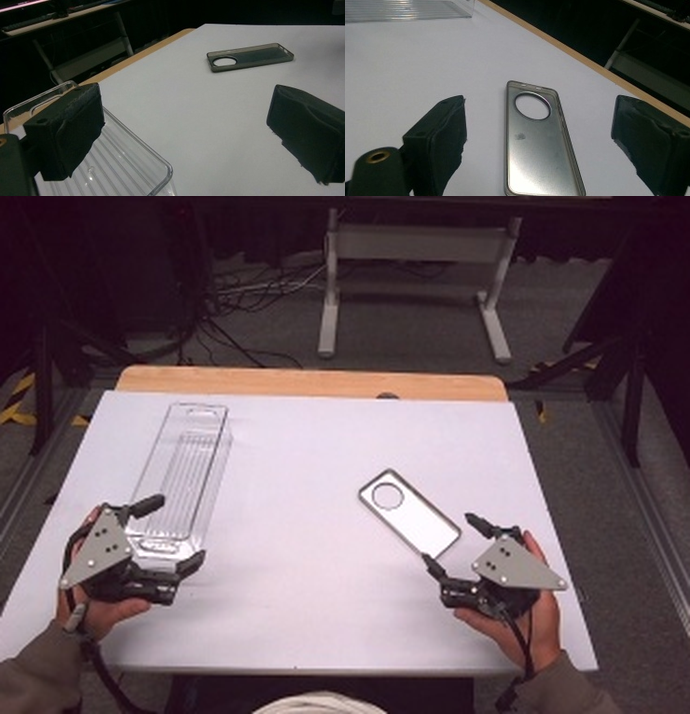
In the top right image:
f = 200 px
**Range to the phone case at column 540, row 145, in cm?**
About 23.5 cm from the camera.

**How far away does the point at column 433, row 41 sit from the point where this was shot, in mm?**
Around 340 mm.

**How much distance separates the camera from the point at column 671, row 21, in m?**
It's roughly 0.943 m from the lens.

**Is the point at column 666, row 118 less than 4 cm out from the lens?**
Nope.

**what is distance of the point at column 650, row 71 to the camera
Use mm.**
Estimated at 1552 mm.

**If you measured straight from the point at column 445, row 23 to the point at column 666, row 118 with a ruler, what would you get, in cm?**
Estimated: 41.8 cm.

